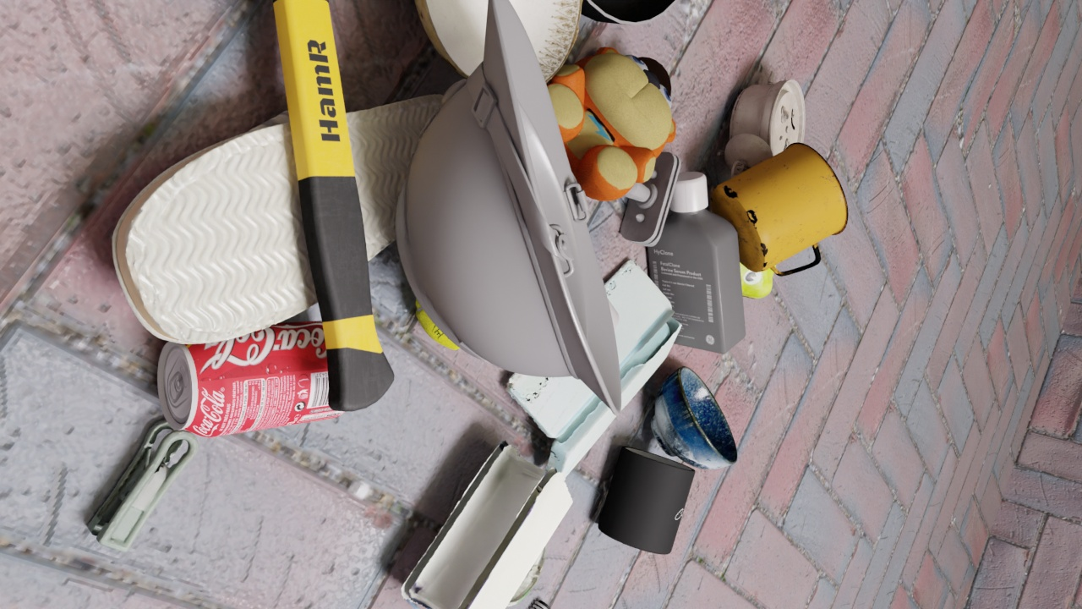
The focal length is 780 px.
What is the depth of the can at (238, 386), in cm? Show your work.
Opposite edges: (158, 395), (327, 366)
Physical size ~ 10.5 cm
Size in pixels = sqrt((327 - 158)**2 + (395 - 366)**2) = 171 px
Distance from the camera = focal length * physical size / size in pixels = 780 * 10.5 / 171 = 47.9 cm
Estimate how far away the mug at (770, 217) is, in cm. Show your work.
Opposite edges: (738, 245), (842, 187)
Physical size ~ 11.8 cm
Size in pixels = sqrt((842 - 738)**2 + (245 - 187)**2) = 119 px
Distance from the camera = focal length * physical size / size in pixels = 780 * 11.8 / 119 = 77.3 cm
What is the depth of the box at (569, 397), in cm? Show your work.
Opposite edges: (666, 297), (538, 427)
Physical size ~ 17.3 cm
Size in pixels = sqrt((666 - 538)**2 + (427 - 297)**2) = 182 px
Distance from the camera = focal length * physical size / size in pixels = 780 * 17.3 / 182 = 74.1 cm
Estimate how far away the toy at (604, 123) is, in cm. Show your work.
Opposite edges: (608, 47), (608, 201)
Physical size ~ 12.4 cm
Size in pixels = 201 - 47 = 154 px
Distance from the camera = focal length * physical size / size in pixels = 780 * 12.4 / 154 = 62.8 cm
